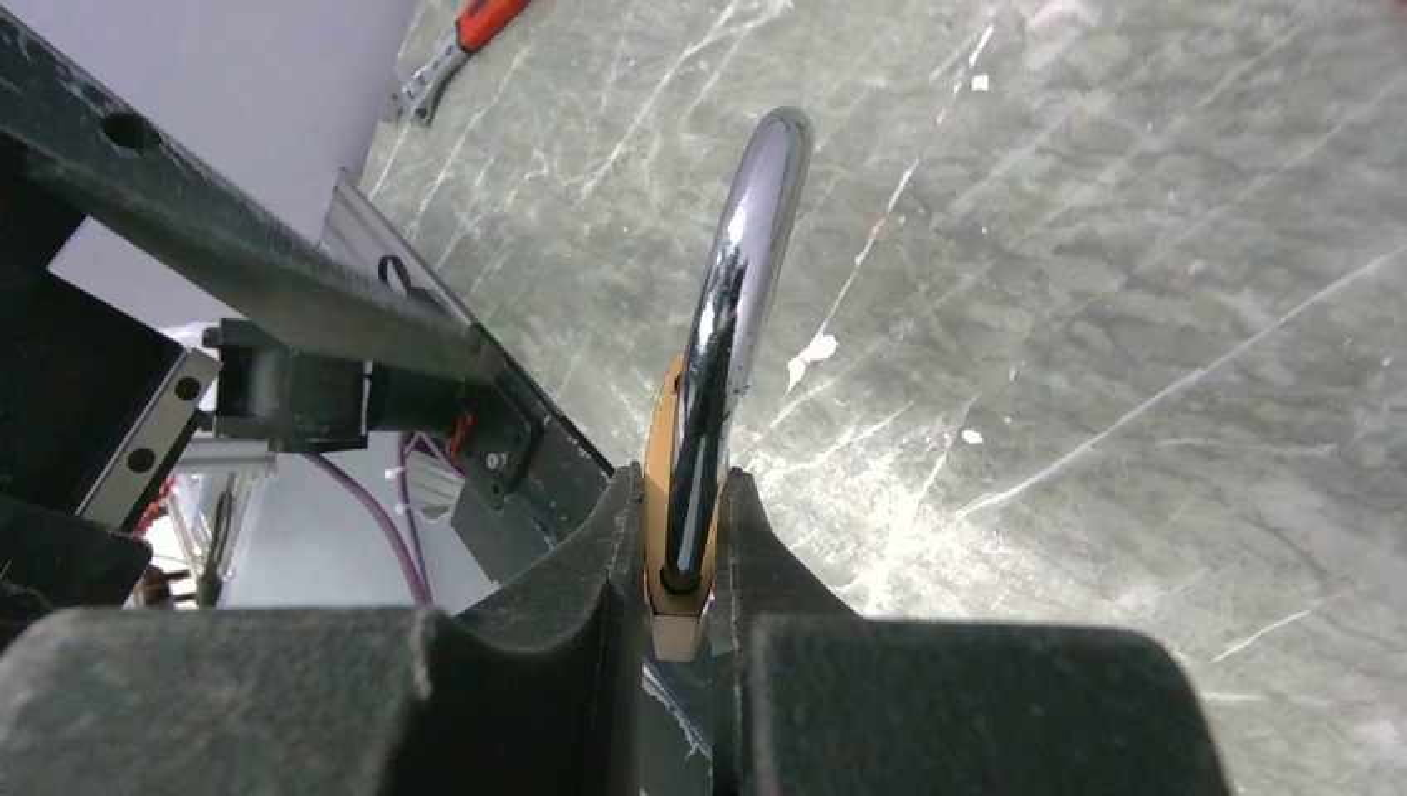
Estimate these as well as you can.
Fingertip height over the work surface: 171 mm
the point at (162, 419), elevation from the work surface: 234 mm
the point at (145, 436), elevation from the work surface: 237 mm
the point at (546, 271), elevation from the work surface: 0 mm
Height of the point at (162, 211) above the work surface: 247 mm
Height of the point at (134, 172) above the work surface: 251 mm
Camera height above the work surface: 283 mm
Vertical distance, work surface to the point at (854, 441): 0 mm
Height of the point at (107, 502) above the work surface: 244 mm
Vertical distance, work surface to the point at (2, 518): 263 mm
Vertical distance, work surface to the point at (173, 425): 232 mm
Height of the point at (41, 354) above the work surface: 257 mm
